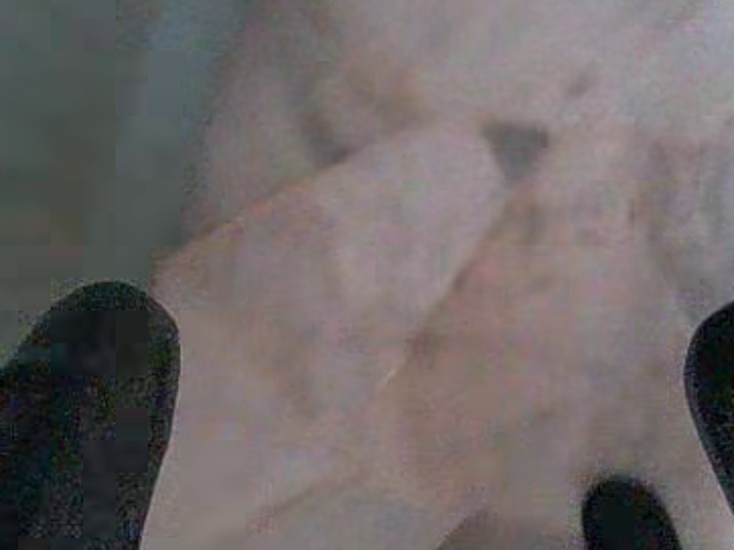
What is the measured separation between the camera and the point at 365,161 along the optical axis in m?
0.688

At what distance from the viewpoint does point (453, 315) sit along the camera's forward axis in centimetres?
67.5

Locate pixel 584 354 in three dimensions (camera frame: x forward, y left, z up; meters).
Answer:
(0.654, -0.174, -0.063)

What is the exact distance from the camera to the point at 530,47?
0.657m

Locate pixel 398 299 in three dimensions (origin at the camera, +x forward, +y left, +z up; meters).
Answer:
(0.684, -0.025, -0.020)

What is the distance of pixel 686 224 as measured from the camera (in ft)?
2.082

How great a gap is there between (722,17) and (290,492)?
1.701ft

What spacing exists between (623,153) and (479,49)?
142 millimetres

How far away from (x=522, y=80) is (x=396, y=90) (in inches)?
4.05

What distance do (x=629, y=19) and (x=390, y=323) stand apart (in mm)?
309

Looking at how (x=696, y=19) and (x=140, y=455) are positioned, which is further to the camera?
(x=696, y=19)

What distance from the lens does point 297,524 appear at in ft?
2.291

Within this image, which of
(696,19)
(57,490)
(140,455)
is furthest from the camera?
(696,19)

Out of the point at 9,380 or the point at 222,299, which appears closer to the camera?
the point at 9,380

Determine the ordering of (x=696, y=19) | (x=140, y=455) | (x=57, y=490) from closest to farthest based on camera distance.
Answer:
(x=57, y=490)
(x=140, y=455)
(x=696, y=19)

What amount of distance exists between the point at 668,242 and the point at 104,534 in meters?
0.620

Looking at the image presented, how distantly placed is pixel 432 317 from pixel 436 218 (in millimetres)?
82

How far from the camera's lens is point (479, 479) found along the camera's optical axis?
0.667 m

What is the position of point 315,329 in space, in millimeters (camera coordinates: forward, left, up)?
(699, 44, -47)

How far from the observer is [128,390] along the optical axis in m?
0.085

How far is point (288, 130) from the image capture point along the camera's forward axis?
0.700 m

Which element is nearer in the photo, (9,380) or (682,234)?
(9,380)

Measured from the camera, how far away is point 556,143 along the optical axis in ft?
2.145
